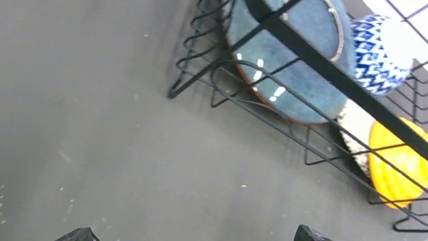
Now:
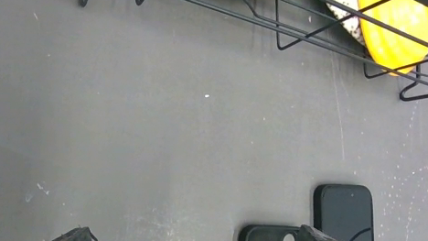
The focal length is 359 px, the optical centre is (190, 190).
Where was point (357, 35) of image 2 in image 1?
[365, 169]
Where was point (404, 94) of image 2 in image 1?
[397, 226]
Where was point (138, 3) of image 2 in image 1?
[213, 106]
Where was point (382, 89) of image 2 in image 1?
[380, 217]
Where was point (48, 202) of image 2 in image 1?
[106, 235]
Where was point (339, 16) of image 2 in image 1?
[353, 151]
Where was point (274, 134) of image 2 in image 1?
[290, 230]
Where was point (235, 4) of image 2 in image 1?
[276, 124]
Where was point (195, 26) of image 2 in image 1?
[245, 132]
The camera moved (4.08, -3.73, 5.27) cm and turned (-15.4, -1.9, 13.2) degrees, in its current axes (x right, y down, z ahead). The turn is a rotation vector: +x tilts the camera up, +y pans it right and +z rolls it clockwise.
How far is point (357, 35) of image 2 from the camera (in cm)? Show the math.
In image 1: (365, 169)
Lens distortion: small
Without the rotation = (365, 169) rotated by (15.4, 1.9, -13.2) degrees = (371, 22)
Parallax in x = 371 - 357 = 14 px
Pixels from centre = 371 - 190 = 181 px
Depth = (focal length · move right - pixels from centre · move ahead) / parallax = (359 · 4.08 - 181 · 5.27) / 14 = (1464.72 - 953.87) / 14 = 510.85 / 14 = 36.5 cm
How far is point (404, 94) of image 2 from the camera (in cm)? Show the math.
In image 1: (397, 226)
Lens distortion: small
Without the rotation = (397, 226) rotated by (15.4, 1.9, -13.2) degrees = (411, 77)
Parallax in y = 77 - 94 = -17 px
Pixels from centre = 77 - 190 = -113 px
Depth = (focal length · move down - pixels from centre · move ahead) / parallax = (359 · (-3.73) - (-113) · 5.27) / (-17) = (-1339.07 - (-595.51)) / (-17) = -743.56 / (-17) = 43.7 cm
